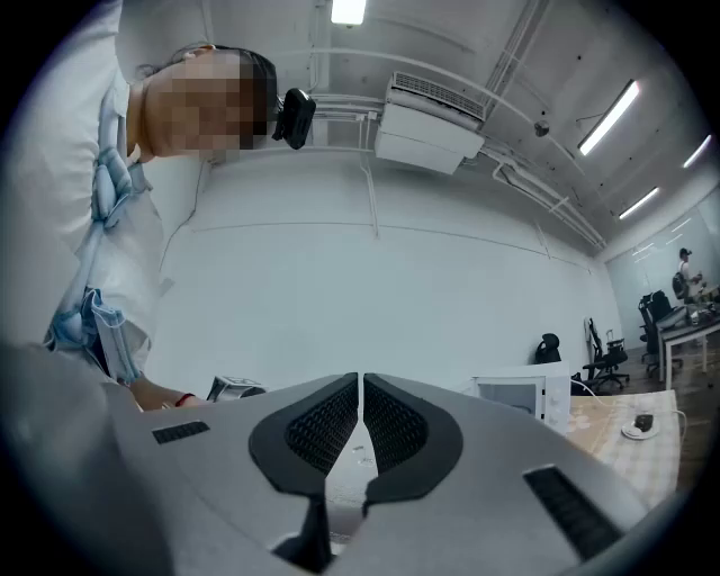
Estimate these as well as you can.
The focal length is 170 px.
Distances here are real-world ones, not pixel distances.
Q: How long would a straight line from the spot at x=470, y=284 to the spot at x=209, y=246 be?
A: 7.2 ft.
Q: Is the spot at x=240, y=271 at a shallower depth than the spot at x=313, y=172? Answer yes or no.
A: Yes.
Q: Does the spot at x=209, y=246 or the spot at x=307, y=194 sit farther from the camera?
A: The spot at x=307, y=194.
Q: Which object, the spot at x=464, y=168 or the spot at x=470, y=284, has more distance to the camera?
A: The spot at x=464, y=168.
